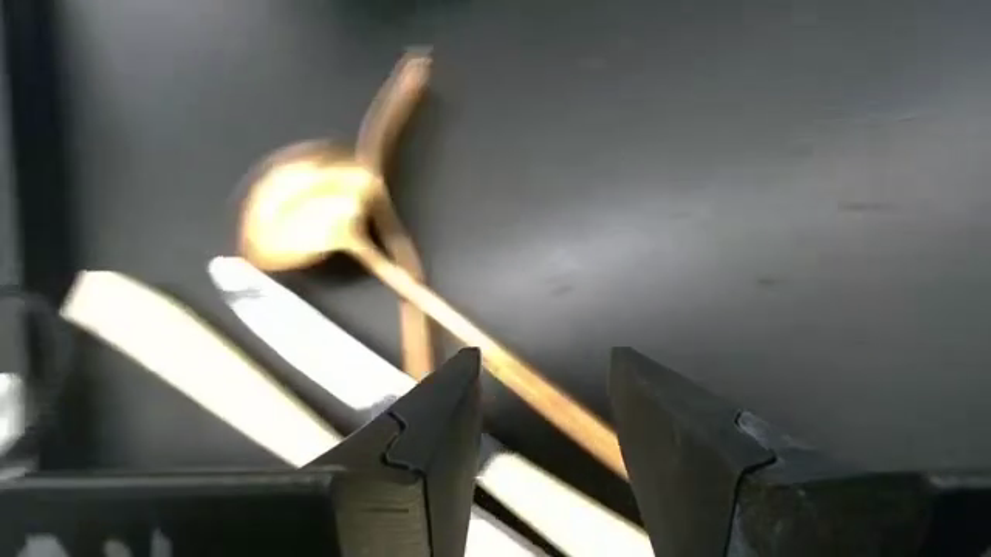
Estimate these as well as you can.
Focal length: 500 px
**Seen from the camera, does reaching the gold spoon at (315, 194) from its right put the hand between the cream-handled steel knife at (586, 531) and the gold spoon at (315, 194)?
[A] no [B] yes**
[B]

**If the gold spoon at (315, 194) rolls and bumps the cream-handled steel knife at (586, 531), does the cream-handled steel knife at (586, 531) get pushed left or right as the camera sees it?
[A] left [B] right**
[B]

